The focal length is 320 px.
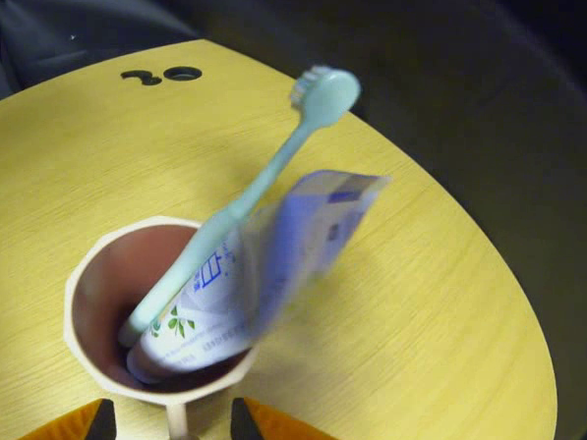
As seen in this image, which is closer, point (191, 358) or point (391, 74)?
point (191, 358)

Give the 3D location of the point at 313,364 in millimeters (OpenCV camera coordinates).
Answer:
(22, 117, 213)

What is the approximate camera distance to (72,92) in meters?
0.345

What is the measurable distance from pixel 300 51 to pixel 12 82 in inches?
28.90

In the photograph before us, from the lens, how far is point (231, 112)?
1.212 feet

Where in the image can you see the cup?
[97,294]

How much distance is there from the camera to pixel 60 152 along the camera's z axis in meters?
0.271

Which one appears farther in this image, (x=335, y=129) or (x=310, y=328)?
(x=335, y=129)

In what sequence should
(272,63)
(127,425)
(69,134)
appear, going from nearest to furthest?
(127,425) < (69,134) < (272,63)

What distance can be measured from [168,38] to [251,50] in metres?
0.186

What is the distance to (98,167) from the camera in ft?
0.884

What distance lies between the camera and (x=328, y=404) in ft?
0.651

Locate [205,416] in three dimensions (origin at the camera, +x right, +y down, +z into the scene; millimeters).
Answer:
(-47, 148, 167)

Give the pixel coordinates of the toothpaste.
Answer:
(264, 264)

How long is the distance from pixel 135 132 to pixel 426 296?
0.360 m

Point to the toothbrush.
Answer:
[264, 171]

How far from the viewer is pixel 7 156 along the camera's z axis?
0.818 feet

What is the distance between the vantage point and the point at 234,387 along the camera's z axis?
186 millimetres

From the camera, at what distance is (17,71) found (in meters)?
0.495

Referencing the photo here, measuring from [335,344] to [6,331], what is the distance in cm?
26.1
